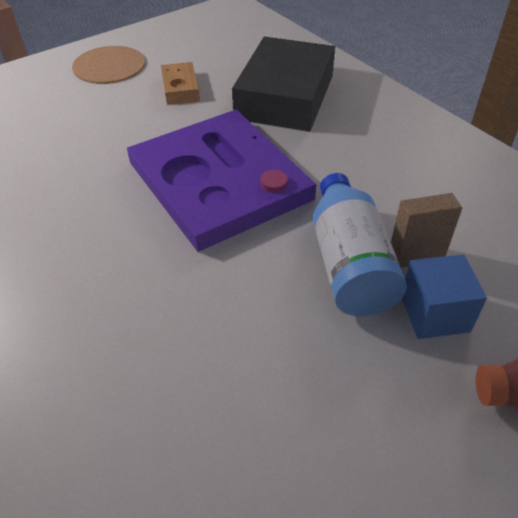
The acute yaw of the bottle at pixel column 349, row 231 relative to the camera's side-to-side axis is 83 degrees.
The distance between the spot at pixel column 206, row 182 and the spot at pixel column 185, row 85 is 8.0 inches.
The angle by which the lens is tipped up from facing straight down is 42 degrees.
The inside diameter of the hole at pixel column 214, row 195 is 1.2 inches.
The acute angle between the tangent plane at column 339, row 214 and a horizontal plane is 27 degrees.
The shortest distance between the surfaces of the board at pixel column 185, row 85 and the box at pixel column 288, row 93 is 2.2 inches.
